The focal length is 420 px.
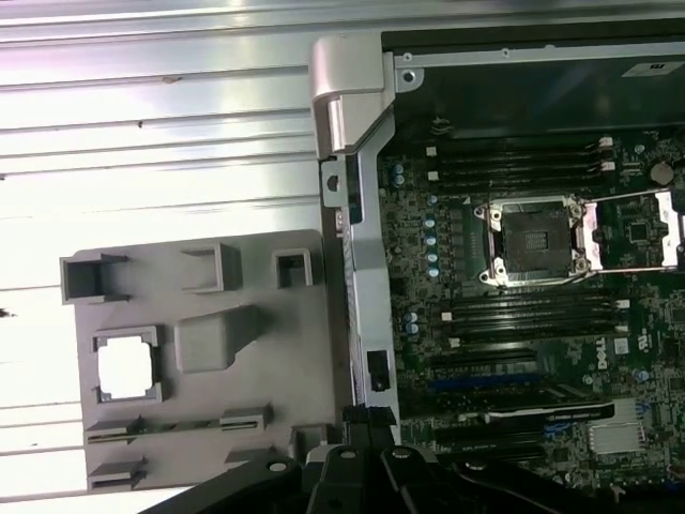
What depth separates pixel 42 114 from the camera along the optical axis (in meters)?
0.374

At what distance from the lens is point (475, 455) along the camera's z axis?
352 millimetres

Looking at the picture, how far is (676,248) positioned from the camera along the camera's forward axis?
31.2cm

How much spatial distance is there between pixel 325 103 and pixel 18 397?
36.9 centimetres

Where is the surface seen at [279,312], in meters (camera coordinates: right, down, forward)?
(-0.054, 0.043, 0.367)

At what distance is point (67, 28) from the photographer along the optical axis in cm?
37.9

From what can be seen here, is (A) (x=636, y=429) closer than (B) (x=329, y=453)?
No

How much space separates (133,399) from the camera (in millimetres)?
348

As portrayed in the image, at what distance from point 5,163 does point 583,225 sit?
1.668 feet

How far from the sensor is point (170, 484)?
1.179 ft

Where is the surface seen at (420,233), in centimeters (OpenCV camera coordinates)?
(6.6, -2.4, 36.0)

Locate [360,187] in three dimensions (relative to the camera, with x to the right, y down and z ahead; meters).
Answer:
(0.009, -0.039, 0.224)

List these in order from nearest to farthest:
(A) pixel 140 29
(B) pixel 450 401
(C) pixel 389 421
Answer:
(C) pixel 389 421 < (B) pixel 450 401 < (A) pixel 140 29

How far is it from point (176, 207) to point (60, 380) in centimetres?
18.2

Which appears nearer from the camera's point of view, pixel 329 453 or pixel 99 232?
pixel 329 453

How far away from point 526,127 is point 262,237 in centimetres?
24.1

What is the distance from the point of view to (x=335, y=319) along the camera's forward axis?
1.190 feet

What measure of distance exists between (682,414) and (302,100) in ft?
1.411

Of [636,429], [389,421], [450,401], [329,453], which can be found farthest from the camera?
[636,429]

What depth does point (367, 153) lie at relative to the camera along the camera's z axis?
224 mm

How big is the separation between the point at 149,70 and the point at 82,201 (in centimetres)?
13.2

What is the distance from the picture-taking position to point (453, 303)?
351 millimetres

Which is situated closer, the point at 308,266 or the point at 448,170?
the point at 308,266
